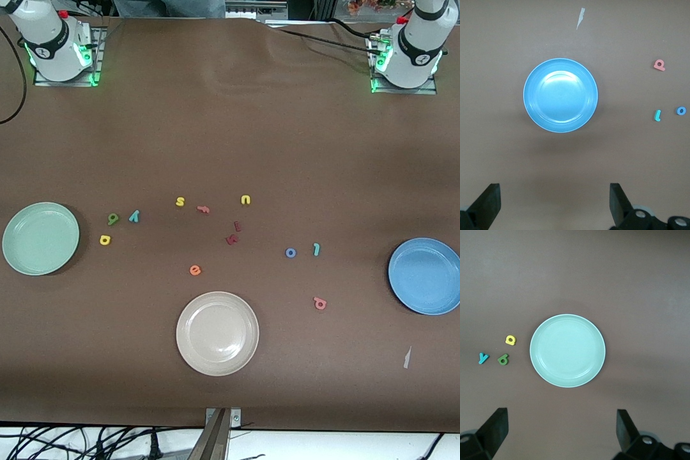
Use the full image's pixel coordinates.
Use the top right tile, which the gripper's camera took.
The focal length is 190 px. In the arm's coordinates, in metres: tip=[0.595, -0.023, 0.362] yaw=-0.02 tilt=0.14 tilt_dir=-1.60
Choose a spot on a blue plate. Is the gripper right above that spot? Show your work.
Blue plate: pixel (560, 95)
Going straight down, the gripper lands at: (563, 109)
Error right in the picture ≈ -0.008 m
Error up in the picture ≈ 0.040 m
Picture right, in the arm's axes = (cos(yaw), sin(yaw)) = (cos(-0.02), sin(-0.02)) = (1.000, -0.020)
Picture up, in the arm's axes = (-sin(yaw), cos(yaw)) = (0.020, 1.000)
Move = error right × picture right + error up × picture up = -0.008 × (1.000, -0.020) + 0.040 × (0.020, 1.000) = (-0.007, 0.040) m
New position = tip + move = (0.595, -0.023) + (-0.007, 0.040) = (0.588, 0.017) m
Distance to move = √((-0.007)² + 0.040²) = 0.041 m
Lined up (within 0.02 m)? 0.041 ≥ 0.02, so no
